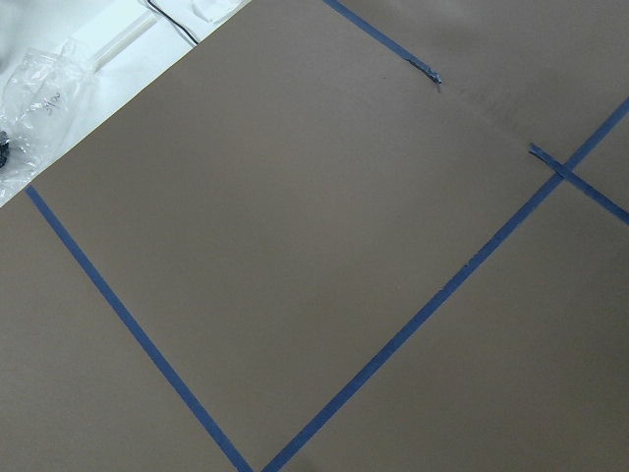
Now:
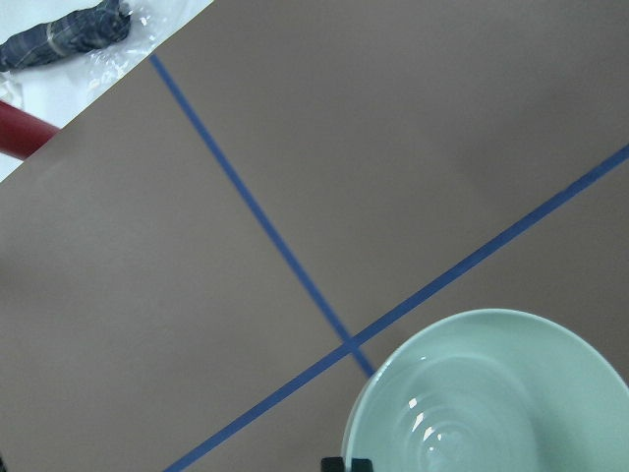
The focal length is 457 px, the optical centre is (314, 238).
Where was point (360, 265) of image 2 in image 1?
[259, 390]
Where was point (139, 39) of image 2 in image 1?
[17, 167]
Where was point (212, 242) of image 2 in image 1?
[97, 383]
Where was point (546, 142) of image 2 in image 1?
[421, 250]
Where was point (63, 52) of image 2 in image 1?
out of view
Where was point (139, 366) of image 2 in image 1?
out of view
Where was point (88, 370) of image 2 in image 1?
out of view
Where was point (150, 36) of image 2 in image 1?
[30, 164]
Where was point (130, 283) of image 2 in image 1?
[0, 443]
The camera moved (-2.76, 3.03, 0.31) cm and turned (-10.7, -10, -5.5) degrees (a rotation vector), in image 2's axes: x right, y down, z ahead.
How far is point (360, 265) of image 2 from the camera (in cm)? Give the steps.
In image 1: (259, 390)
Lens distortion: small
Without the rotation = (259, 390) rotated by (10.7, 10, 5.5) degrees = (330, 297)
Disparity in y = 297 - 265 = 32 px
Pixels from centre = 297 - 238 = 59 px
Depth = (focal length * move down - pixels from centre * move ahead) / disparity = (457 * 3.03 - 59 * 0.31) / 32 = (1384.71 - 18.29) / 32 = 1366.42 / 32 = 42.7 cm
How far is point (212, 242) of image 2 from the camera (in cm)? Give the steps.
In image 1: (97, 383)
Lens distortion: small
Without the rotation = (97, 383) rotated by (10.7, 10, 5.5) degrees = (186, 272)
Disparity in y = 272 - 242 = 30 px
Pixels from centre = 272 - 238 = 34 px
Depth = (focal length * move down - pixels from centre * move ahead) / disparity = (457 * 3.03 - 34 * 0.31) / 30 = (1384.71 - 10.54) / 30 = 1374.17 / 30 = 45.8 cm
